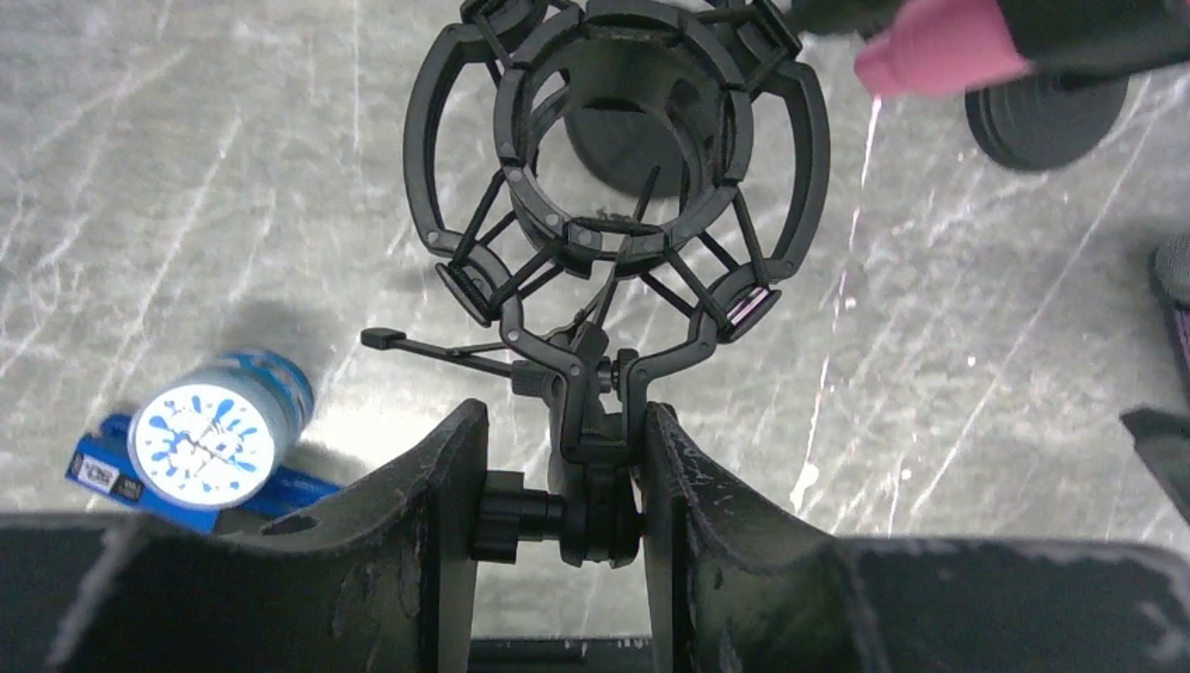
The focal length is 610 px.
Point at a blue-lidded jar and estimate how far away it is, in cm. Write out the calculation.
Position in the image: (216, 428)
Edges: (177, 381), (270, 475)
Size in pixels = √((270 - 177)² + (475 - 381)²) = 132 px
Actual size ≈ 6.0 cm
Distance = focal length × actual size / size in pixels = 610 × 6.0 / 132 = 27.7 cm
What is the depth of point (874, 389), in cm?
42.6
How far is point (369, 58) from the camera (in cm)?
32.5
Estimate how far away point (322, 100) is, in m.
0.325
